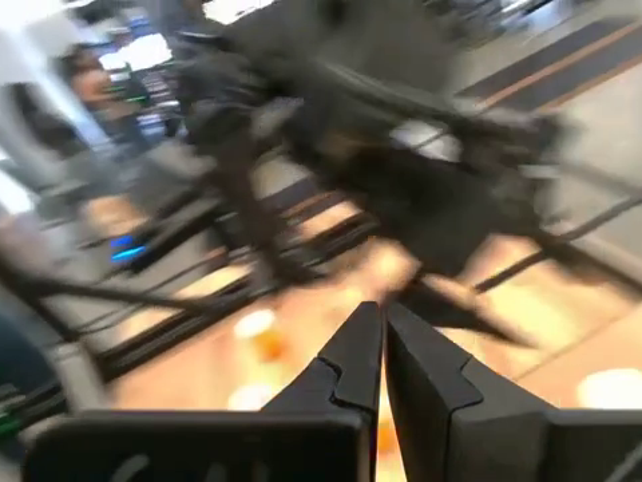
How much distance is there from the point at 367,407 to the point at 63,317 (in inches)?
31.85

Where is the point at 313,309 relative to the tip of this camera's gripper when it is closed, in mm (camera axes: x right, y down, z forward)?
(-28, 96, 614)

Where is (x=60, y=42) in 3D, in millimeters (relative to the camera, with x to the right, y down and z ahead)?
(-2276, -1743, 3895)

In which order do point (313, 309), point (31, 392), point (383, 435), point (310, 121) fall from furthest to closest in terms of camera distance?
point (31, 392) > point (313, 309) > point (383, 435) > point (310, 121)

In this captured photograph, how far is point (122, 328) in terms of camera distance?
880 mm

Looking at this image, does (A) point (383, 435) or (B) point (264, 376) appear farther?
(B) point (264, 376)

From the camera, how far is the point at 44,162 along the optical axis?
4.048 metres

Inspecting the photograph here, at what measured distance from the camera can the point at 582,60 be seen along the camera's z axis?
315.3cm

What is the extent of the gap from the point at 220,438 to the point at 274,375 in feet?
2.074

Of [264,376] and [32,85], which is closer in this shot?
[264,376]

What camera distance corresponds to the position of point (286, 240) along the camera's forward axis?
77.6cm

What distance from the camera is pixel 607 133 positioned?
95.67 inches

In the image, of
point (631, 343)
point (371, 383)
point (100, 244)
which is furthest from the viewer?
point (100, 244)

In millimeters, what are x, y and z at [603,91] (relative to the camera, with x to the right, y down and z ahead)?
(1941, -1023, 2841)

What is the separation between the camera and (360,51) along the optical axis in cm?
18.7

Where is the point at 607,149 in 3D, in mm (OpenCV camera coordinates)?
(1598, -510, 2305)

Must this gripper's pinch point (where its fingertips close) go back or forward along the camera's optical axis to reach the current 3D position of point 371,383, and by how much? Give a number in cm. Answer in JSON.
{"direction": "back", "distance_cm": 4.4}

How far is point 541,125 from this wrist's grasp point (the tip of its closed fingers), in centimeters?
19.9

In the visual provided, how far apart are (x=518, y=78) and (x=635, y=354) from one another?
3475 millimetres

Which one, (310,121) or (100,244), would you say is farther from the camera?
(100,244)

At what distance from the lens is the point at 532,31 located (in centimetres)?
382.1

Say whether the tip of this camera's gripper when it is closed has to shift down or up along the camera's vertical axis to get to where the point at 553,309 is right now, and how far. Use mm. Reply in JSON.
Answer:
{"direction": "down", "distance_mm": 66}

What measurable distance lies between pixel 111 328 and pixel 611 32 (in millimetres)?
4017

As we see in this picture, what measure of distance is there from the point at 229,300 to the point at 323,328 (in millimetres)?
222

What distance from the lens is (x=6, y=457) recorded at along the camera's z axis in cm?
80.1

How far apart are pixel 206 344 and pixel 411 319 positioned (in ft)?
2.400

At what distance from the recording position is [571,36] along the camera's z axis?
3.486 m
